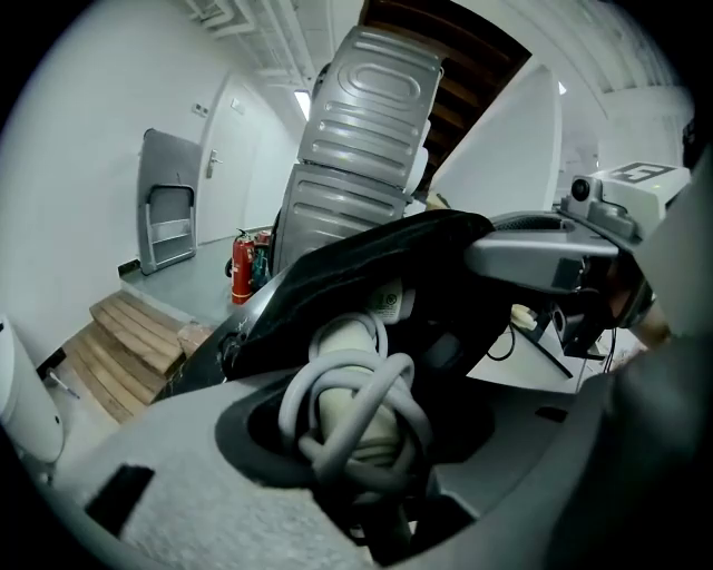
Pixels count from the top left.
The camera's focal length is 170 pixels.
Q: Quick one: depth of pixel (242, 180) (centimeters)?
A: Roughly 199.2 cm.
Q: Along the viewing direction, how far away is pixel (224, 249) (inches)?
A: Approximately 67.8 in.
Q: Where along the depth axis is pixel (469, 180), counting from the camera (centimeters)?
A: About 134.7 cm.
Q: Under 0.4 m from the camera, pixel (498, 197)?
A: No.
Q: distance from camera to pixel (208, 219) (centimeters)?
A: About 164.9 cm from the camera.
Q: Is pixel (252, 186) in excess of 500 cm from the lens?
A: No.
